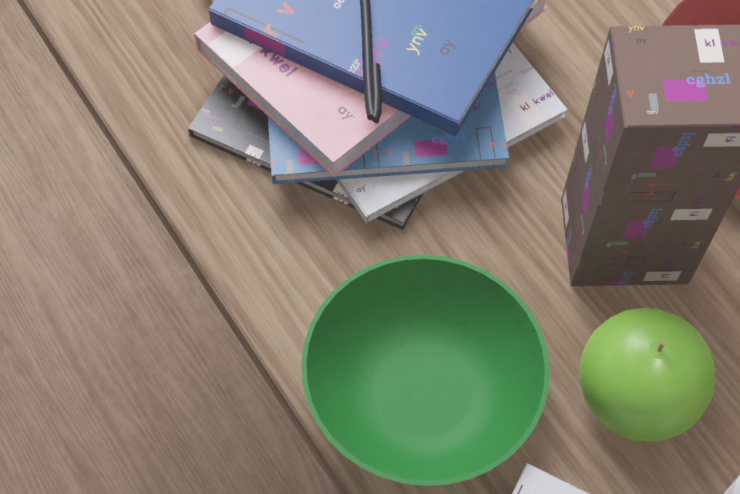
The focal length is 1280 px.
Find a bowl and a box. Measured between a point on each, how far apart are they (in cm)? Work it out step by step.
Bowl: at (425, 370), depth ~ 79.2 cm
Box: at (654, 156), depth ~ 68.6 cm
Difference across the image ~ 17.1 cm
Depth difference = 79.2 - 68.6 = 10.6 cm
Distance = sqrt(difference across the image**2 + depth difference**2) = sqrt(17.1**2 + 10.6**2) = 20.1 cm
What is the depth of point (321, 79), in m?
0.837
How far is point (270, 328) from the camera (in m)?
0.809
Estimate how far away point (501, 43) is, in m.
0.832
